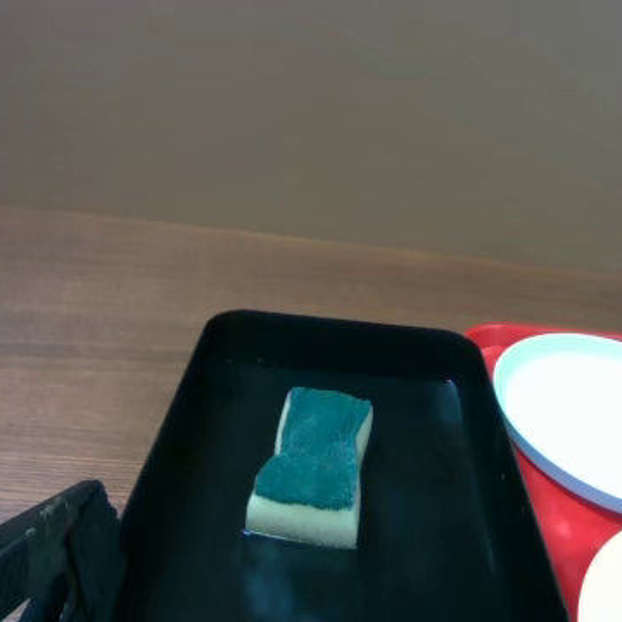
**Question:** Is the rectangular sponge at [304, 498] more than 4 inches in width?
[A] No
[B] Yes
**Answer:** A

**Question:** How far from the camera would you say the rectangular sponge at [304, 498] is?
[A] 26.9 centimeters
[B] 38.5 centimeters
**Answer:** A

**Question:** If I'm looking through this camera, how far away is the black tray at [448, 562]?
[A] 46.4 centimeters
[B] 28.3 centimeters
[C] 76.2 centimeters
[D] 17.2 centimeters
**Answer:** B

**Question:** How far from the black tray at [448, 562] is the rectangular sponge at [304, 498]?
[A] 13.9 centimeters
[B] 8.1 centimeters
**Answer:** B

